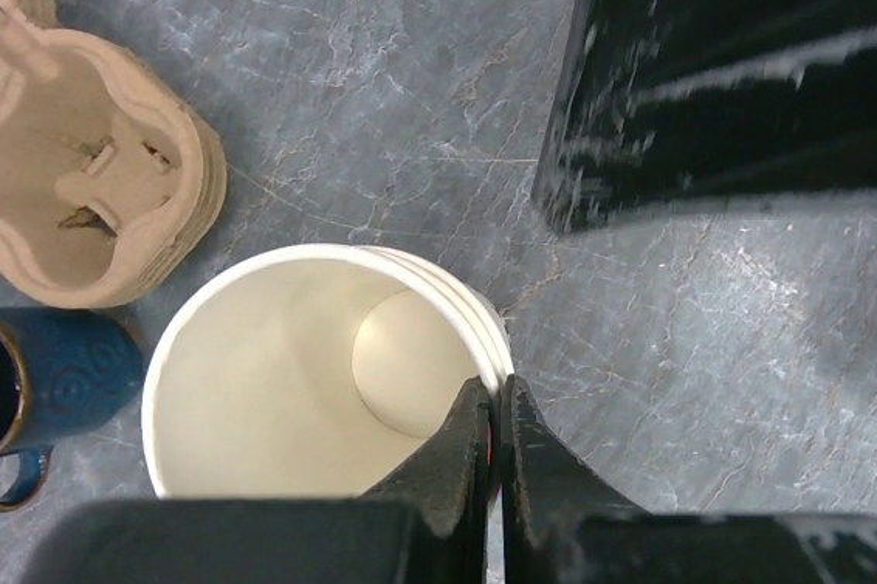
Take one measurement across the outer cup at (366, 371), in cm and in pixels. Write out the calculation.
Physical size: about 8.6 cm
Edges: (149, 371), (512, 371)
Size in the image = 512 - 149 = 363 px
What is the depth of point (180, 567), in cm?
3.2
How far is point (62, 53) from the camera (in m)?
0.256
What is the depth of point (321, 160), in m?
0.306
